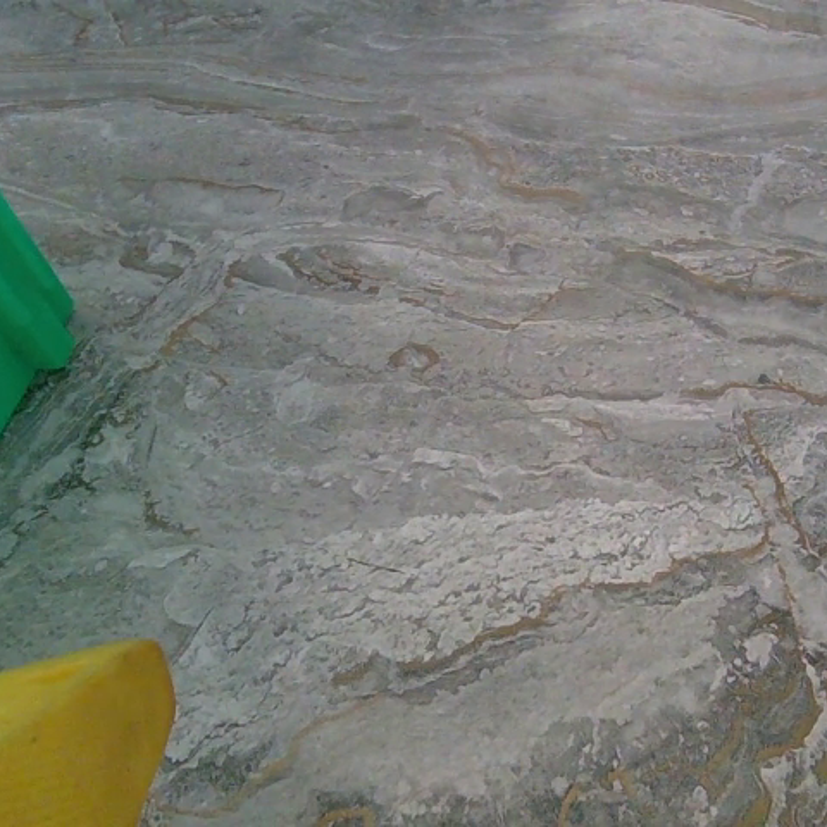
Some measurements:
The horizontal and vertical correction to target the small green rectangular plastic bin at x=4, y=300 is 127 mm left and 25 mm up.
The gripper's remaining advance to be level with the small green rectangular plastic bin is 99 mm.
